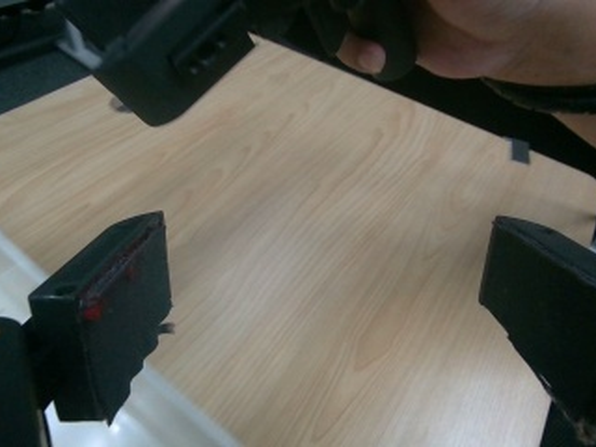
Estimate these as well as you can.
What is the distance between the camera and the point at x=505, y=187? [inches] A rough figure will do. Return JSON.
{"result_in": 18}

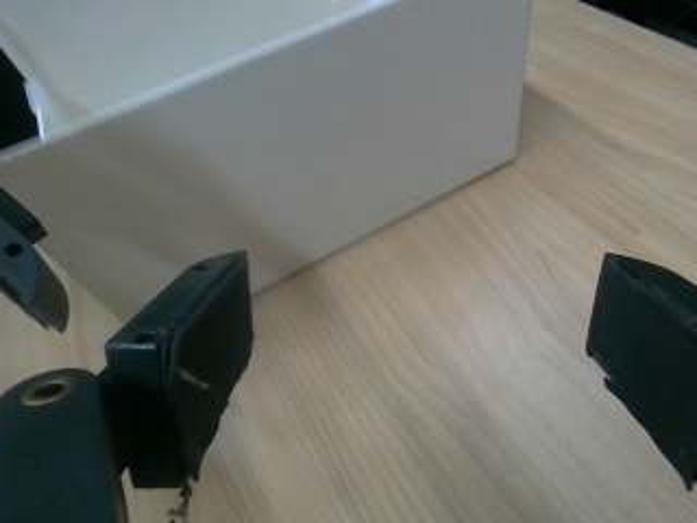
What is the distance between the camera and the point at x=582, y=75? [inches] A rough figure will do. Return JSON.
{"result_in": 15}

